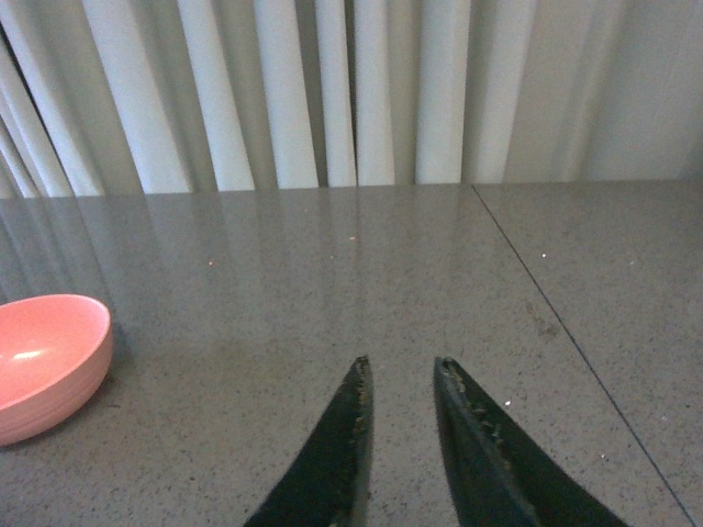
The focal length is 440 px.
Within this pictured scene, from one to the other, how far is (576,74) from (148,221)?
26.75 inches

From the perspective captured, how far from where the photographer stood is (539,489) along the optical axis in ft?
0.20

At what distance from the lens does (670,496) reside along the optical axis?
0.26 m

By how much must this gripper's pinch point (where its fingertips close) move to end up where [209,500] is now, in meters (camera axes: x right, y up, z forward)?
(-0.095, -0.119, 0.165)

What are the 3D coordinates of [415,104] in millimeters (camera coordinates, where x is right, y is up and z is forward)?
(101, 261, 694)

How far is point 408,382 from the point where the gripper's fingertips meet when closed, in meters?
0.26

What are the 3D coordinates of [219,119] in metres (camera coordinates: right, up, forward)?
(-0.205, 0.230, 0.670)

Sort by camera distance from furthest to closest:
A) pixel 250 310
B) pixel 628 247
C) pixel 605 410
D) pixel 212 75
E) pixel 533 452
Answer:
pixel 212 75 > pixel 628 247 > pixel 250 310 > pixel 605 410 > pixel 533 452

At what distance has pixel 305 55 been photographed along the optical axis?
640mm

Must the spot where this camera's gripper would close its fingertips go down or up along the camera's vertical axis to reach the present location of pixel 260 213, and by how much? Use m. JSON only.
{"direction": "up", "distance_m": 0.103}

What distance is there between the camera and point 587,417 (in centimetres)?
31.1

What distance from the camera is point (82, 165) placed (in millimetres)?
708

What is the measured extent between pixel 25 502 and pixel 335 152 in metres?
0.57

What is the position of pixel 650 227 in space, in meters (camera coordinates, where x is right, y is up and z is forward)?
(0.388, 0.053, 0.563)

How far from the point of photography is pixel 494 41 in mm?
619

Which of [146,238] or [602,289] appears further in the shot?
[146,238]

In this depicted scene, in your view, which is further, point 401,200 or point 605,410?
point 401,200

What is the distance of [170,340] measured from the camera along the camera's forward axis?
398 millimetres

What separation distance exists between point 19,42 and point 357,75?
1.547 ft

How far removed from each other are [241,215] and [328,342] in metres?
0.32

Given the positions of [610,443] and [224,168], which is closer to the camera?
[610,443]

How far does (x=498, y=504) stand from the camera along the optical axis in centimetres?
6.8

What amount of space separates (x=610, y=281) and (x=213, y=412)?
0.41 metres

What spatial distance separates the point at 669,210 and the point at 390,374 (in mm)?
514

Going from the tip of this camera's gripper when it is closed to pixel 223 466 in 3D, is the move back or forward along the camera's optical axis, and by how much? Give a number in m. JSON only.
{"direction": "forward", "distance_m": 0.186}

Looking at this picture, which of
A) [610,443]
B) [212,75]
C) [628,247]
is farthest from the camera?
[212,75]

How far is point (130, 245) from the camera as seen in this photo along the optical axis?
0.57 meters
